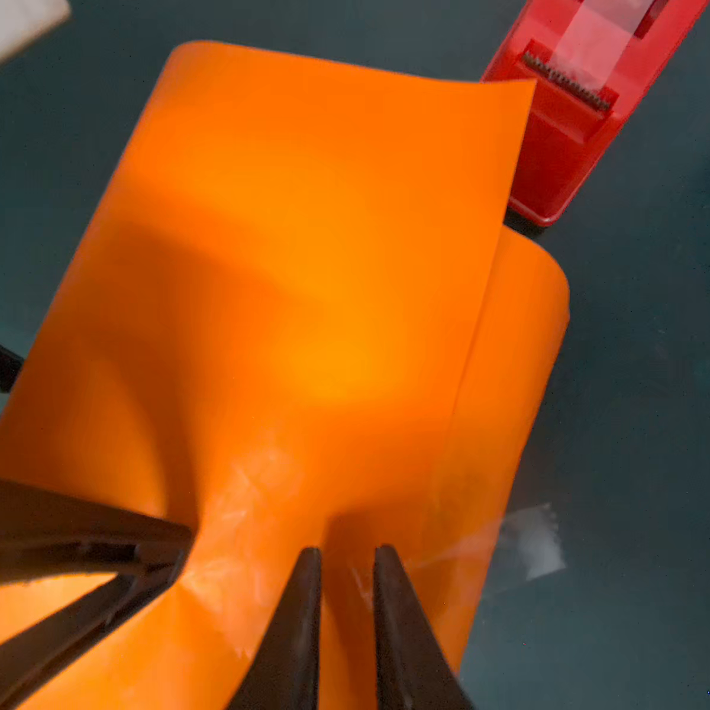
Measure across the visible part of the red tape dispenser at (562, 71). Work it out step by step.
Actual size ≈ 4.5 cm
Endpoints: (508, 33), (628, 117)
Size in the image = √((628 − 508)² + (117 − 33)²) = 146 px
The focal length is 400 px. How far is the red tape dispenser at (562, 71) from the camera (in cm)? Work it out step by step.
Distance from the camera = focal length × actual size ÷ size in the image = 400 × 4.5 ÷ 146 = 12.3 cm
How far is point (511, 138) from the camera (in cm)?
9.9
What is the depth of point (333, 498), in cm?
9.6
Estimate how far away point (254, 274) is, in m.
0.103
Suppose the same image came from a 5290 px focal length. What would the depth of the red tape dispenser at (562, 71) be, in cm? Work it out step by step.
Distance from the camera = focal length × actual size ÷ size in the image = 5290 × 4.5 ÷ 146 = 163.0 cm
